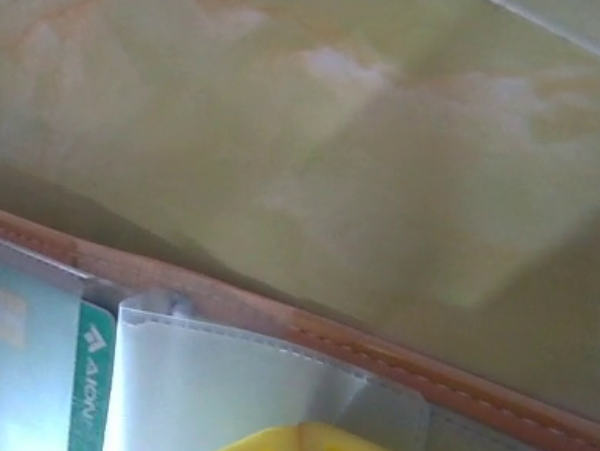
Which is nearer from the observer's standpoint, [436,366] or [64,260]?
[436,366]

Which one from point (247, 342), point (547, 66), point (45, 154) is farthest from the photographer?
point (45, 154)

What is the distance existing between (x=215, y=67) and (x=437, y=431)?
67 millimetres

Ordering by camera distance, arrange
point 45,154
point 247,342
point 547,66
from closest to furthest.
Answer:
point 547,66
point 247,342
point 45,154

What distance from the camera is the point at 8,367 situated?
0.388 feet

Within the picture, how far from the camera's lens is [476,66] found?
80mm

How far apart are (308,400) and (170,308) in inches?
1.09

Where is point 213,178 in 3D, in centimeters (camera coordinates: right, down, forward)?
(-1.5, -0.8, 10.3)

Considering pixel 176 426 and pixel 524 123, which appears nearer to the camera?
pixel 524 123

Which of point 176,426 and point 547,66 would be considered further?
point 176,426

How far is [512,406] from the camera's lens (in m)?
0.08

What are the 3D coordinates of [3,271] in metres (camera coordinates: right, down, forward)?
(-0.057, 0.009, 0.115)

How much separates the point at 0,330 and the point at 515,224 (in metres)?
0.10

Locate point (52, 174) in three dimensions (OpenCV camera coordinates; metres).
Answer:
(-0.051, -0.010, 0.123)

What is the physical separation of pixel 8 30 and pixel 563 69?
10.8 centimetres

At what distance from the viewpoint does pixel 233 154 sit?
0.331 feet

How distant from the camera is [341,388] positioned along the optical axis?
9.3 cm

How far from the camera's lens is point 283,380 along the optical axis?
96 mm

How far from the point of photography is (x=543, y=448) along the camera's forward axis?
0.08 meters

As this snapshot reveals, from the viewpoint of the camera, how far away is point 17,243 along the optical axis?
0.11 m

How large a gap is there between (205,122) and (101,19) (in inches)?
1.22

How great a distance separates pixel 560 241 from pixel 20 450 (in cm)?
10.9

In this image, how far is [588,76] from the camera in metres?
0.07
